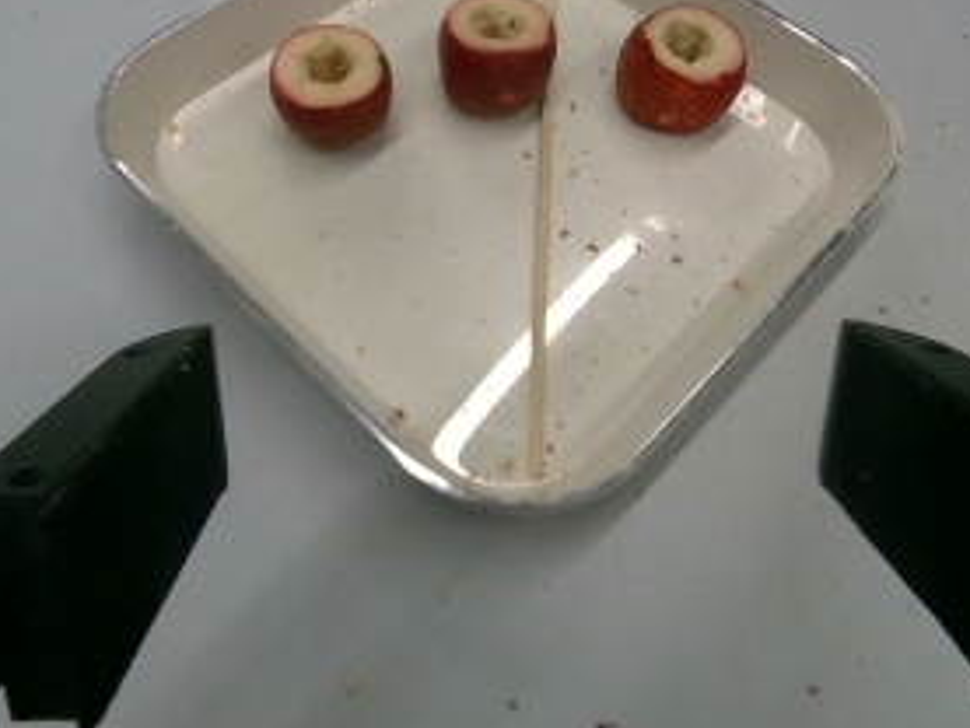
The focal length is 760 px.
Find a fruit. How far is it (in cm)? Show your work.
Position in the image: (495, 50)
Opposite edges: (439, 54), (555, 54)
Span in pixels = 555 - 439 = 116 px
True span: about 2.8 cm
Distance from the camera = focal length * true span / span in pixels = 760 * 2.8 / 116 = 18.3 cm
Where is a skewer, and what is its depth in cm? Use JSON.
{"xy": [541, 232], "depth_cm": 17.9}
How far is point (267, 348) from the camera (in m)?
0.167
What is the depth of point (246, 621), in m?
0.141
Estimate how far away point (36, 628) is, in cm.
6.4
